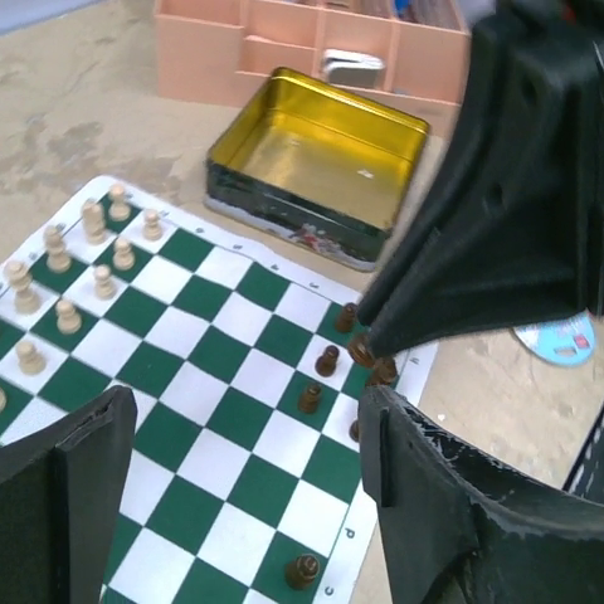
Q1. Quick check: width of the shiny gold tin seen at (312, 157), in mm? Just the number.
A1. 184

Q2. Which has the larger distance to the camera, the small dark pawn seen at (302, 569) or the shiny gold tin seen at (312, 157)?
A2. shiny gold tin

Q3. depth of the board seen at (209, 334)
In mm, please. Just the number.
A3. 415

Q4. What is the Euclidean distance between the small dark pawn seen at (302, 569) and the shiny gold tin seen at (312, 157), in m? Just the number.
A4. 0.386

